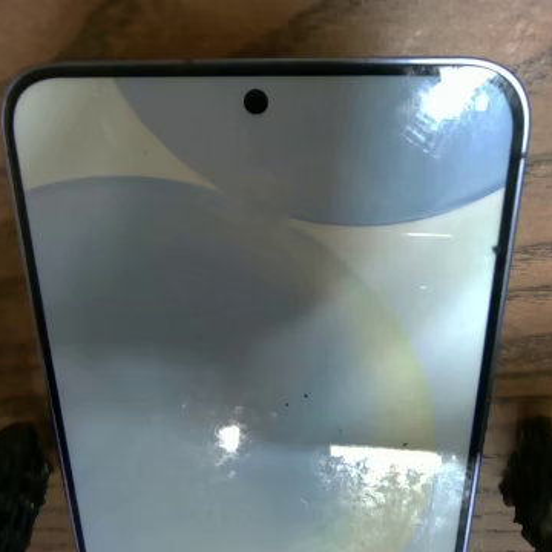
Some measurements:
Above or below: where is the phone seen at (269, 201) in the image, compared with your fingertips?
above
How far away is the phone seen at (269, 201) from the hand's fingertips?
5.0 centimeters
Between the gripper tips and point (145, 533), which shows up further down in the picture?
point (145, 533)
